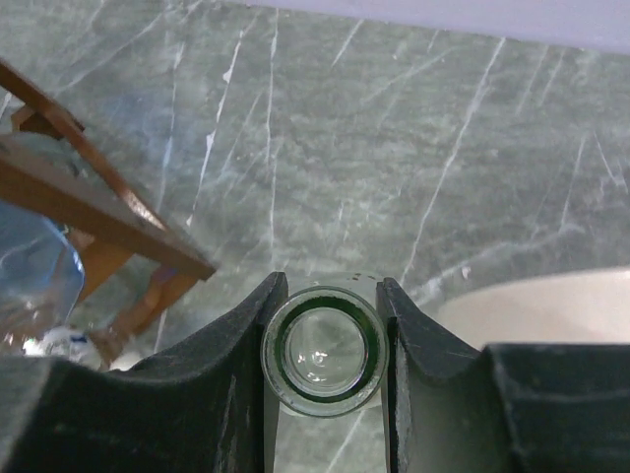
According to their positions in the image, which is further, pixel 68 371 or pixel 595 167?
pixel 595 167

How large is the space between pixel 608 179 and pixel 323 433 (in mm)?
348

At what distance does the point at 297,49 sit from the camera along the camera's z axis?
44.7 centimetres

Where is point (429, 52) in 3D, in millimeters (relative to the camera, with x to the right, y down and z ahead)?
(119, -190, 431)

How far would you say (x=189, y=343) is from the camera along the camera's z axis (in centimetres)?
9.0

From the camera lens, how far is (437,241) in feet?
1.254

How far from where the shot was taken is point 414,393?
6.6 centimetres

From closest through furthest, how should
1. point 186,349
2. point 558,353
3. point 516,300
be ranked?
point 558,353, point 186,349, point 516,300

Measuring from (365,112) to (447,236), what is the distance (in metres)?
0.147

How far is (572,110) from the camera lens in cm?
40.1

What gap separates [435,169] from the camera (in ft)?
1.311

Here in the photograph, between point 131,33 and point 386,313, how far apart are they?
0.482 m

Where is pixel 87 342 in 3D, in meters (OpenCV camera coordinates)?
(-0.113, 0.053, 0.222)

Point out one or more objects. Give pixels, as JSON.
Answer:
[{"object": "clear glass wine bottle", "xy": [324, 353]}]

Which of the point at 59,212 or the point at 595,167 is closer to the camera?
the point at 59,212

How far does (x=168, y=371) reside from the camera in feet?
0.230

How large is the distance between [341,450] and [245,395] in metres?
0.297

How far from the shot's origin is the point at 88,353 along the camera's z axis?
0.215 meters
